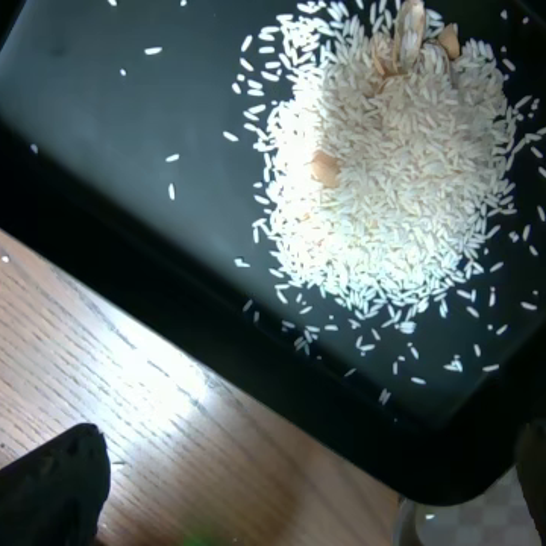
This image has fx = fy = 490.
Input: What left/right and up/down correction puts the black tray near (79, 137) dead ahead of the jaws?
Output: That's 3.7in to the left and 1.3in up.
